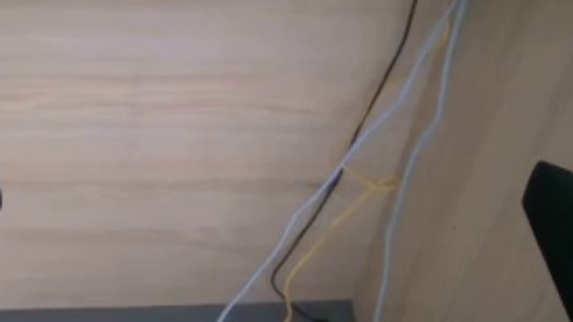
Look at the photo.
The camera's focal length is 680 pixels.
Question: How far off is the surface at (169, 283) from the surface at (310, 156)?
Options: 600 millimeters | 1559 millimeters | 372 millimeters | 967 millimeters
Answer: 372 millimeters

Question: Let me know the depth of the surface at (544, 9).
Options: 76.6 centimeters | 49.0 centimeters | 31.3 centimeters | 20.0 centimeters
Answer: 76.6 centimeters

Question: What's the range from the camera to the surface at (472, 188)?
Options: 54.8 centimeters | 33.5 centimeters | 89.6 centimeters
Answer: 89.6 centimeters

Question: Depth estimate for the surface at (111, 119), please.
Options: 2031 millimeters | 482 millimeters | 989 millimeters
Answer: 989 millimeters

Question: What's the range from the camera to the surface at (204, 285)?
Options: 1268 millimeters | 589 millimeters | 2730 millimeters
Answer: 1268 millimeters

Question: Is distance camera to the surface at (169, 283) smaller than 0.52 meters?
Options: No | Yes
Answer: No

